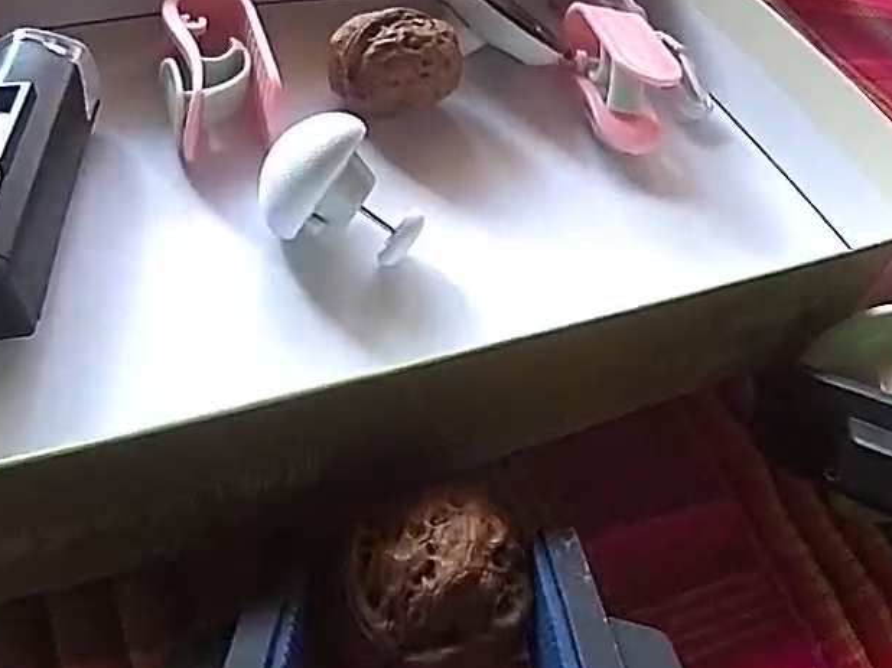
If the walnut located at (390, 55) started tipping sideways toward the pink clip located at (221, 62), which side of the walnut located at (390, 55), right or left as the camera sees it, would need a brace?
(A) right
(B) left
B
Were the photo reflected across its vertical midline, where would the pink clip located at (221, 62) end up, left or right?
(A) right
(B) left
A
